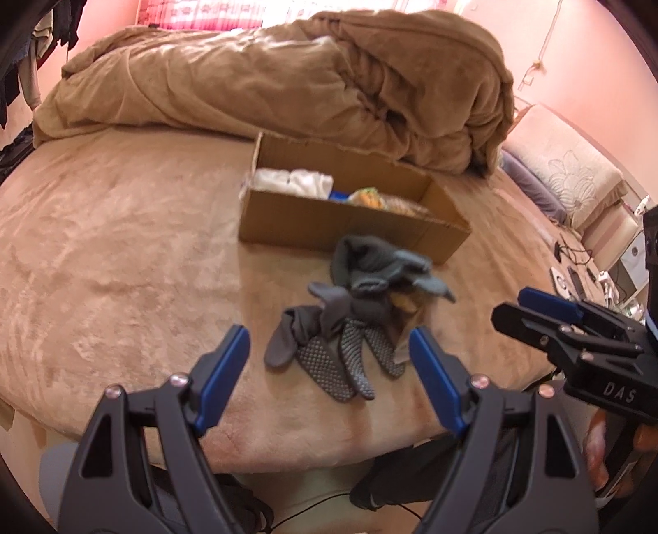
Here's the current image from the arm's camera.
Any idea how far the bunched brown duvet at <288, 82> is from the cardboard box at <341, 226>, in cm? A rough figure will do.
The actual distance between the bunched brown duvet at <288, 82> and the cardboard box at <341, 226> is close to 29 cm.
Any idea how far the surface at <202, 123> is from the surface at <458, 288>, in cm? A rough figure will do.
The actual distance between the surface at <202, 123> and the surface at <458, 288> is close to 48 cm.
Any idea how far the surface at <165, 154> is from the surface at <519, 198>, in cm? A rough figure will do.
The actual distance between the surface at <165, 154> and the surface at <519, 198> is close to 109 cm.
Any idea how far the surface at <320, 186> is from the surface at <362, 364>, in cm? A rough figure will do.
The actual distance between the surface at <320, 186> and the surface at <362, 364> is close to 18 cm.
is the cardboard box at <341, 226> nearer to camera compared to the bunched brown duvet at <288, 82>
Yes.
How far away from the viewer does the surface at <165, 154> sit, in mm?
The camera sees the surface at <165, 154> at a depth of 306 mm.
